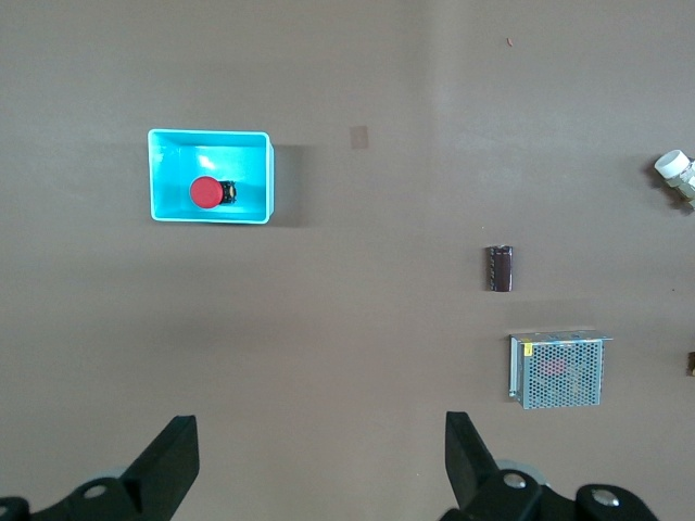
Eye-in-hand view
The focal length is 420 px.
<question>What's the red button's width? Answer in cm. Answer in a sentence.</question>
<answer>To fit around the red button, the fingers should spread 3.9 centimetres.</answer>
